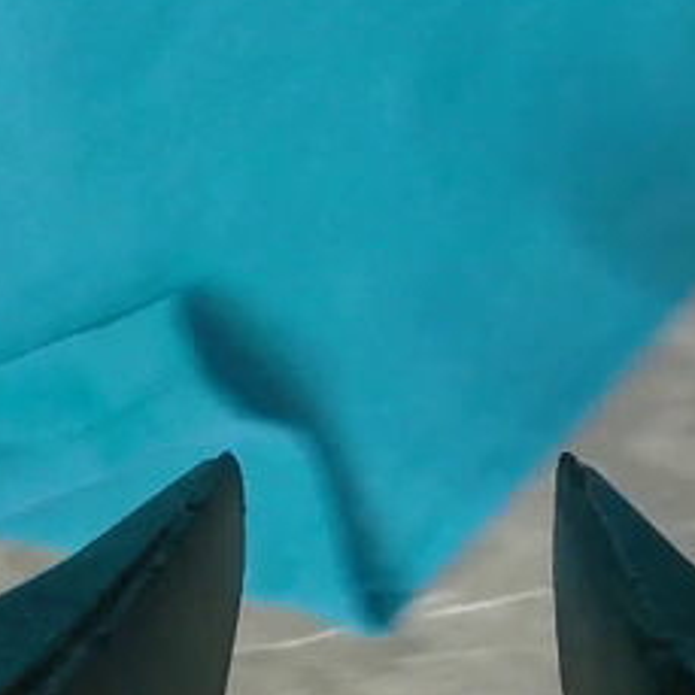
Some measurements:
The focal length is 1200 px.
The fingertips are 7.4 centimetres off the work surface.
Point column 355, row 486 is 0.0 centimetres above the work surface.
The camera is 17.7 centimetres above the work surface.
